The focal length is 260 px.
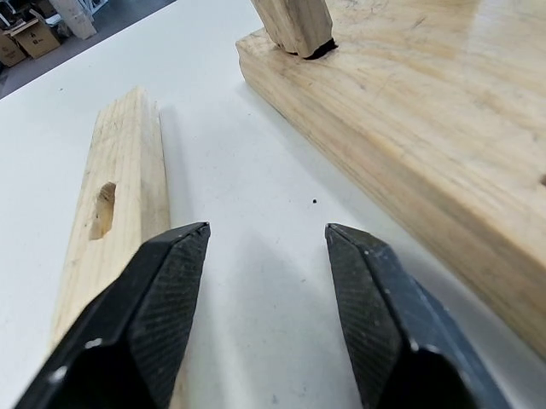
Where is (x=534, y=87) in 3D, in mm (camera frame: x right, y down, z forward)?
(80, -40, 78)

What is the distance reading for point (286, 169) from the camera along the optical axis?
0.131m

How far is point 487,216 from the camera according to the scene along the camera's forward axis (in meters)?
0.061

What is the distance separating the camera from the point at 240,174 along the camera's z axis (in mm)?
138

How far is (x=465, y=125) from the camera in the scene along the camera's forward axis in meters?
0.077

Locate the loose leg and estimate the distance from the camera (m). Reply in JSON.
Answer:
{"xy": [120, 197], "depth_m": 0.114}

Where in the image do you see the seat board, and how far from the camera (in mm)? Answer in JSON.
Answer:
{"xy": [409, 129], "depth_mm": 83}

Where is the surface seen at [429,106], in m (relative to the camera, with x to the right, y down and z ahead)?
(0.052, -0.037, 0.086)

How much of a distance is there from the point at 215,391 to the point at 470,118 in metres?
0.116

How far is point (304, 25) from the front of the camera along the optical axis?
0.373 feet

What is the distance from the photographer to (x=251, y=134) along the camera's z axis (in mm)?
155

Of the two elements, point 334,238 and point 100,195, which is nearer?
point 334,238

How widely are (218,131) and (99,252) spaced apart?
0.330ft

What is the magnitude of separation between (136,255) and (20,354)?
98mm

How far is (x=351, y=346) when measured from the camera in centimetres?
7.3

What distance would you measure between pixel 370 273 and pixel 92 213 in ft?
0.377

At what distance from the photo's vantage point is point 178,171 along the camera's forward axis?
0.153m

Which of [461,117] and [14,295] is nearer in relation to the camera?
[461,117]
